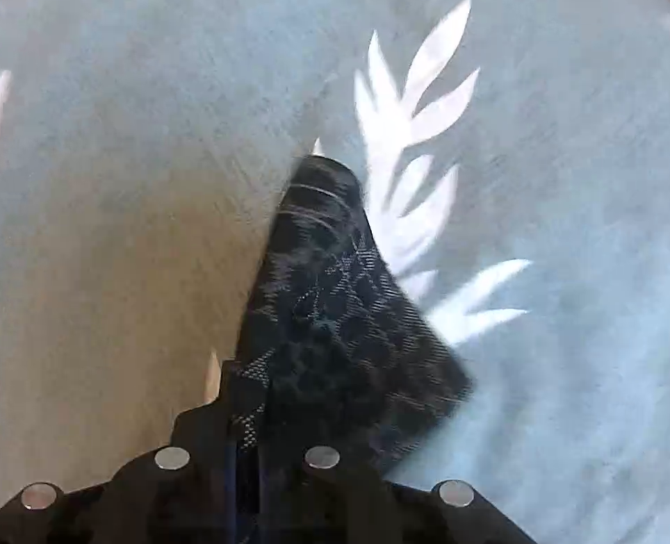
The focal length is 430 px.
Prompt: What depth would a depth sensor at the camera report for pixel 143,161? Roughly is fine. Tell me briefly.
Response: The camera sees pixel 143,161 at a depth of 6 inches.

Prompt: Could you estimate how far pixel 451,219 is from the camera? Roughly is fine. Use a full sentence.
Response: From the look of it, pixel 451,219 is 6 inches from the camera.

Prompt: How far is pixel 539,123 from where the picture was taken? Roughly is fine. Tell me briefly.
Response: The image puts pixel 539,123 at a depth of 7 inches.

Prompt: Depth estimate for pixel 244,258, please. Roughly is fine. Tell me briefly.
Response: Pixel 244,258 appears at a camera distance of 6 inches.

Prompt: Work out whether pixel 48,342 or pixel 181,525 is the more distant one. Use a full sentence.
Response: As for pixel 48,342 and pixel 181,525, the farther away is pixel 48,342.

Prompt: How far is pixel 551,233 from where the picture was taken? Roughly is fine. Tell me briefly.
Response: The camera depth at pixel 551,233 is 6 inches.

